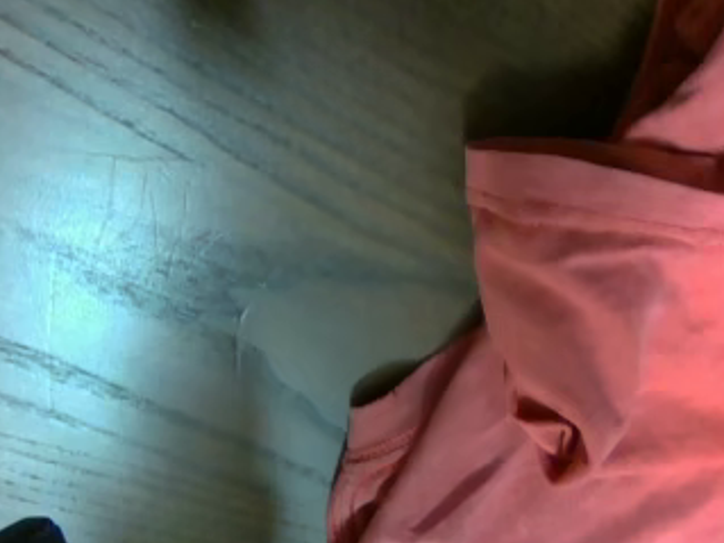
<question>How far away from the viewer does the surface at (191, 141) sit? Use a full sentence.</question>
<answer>The picture puts the surface at (191, 141) at a depth of 19.8 cm.</answer>
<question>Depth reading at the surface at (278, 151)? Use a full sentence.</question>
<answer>The distance from the camera to the surface at (278, 151) is 20.2 cm.</answer>
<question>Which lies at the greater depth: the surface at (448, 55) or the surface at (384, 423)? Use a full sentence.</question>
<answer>Looking at the surface at (448, 55) and the surface at (384, 423), the one further back is the surface at (384, 423).</answer>
